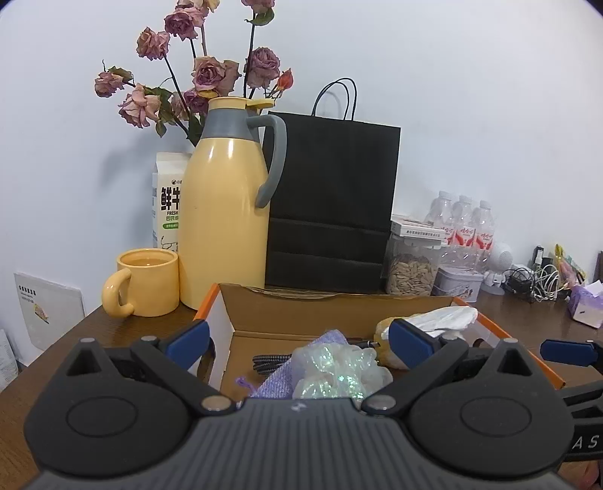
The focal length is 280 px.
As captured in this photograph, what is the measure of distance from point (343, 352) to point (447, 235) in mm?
531

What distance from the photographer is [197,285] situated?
38.3 cm

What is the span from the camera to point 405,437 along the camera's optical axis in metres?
0.046

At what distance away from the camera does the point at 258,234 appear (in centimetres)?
39.8

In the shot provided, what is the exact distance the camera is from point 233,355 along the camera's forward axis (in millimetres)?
300

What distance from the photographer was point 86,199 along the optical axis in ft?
1.986

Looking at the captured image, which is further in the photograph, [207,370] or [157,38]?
[157,38]

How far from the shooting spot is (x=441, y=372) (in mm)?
69

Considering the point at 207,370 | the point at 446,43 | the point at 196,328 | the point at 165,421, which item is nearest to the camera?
the point at 165,421

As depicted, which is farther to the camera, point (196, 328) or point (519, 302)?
point (519, 302)

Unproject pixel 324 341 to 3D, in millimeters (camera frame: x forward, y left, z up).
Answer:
(229, -21, -76)

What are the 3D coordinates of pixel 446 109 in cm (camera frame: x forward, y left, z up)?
(55.8, -36.1, 34.8)

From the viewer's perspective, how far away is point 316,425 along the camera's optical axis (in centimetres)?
5.1

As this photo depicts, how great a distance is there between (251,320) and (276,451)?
30.5 cm

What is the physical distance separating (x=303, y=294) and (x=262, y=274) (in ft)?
0.384

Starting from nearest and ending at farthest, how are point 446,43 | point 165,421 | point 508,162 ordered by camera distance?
1. point 165,421
2. point 446,43
3. point 508,162

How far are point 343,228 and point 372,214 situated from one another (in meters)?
0.061

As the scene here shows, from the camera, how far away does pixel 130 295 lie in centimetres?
33.5

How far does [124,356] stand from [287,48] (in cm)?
67.3

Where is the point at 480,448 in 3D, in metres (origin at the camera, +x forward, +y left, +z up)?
(0.037, -0.036, -0.040)

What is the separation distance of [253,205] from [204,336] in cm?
27.0

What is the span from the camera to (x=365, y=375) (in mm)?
144

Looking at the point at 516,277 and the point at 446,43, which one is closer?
the point at 446,43
